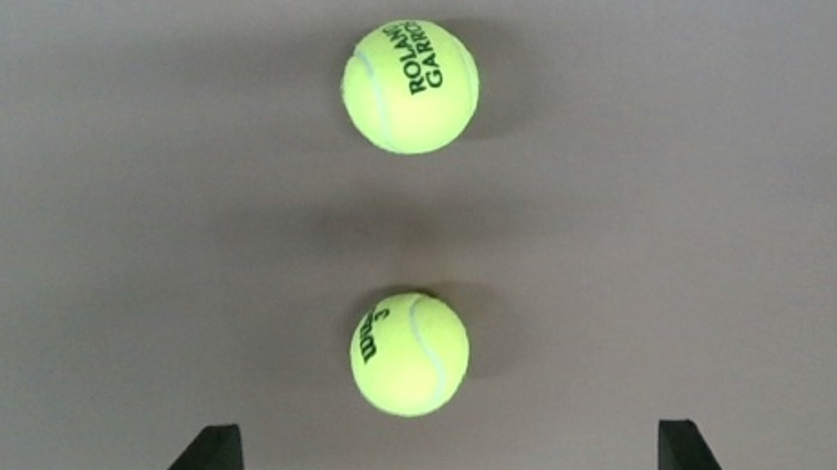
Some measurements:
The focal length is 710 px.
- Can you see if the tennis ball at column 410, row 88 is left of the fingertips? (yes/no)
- yes
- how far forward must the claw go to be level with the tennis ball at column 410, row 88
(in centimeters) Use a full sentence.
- Projected onto the approach axis, the distance from the fingertips to the tennis ball at column 410, row 88 comes to 17.8 cm.
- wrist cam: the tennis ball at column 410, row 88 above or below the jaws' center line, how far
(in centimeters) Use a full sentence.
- Relative to where the jaws point in the wrist view, the tennis ball at column 410, row 88 is 8.2 cm up.
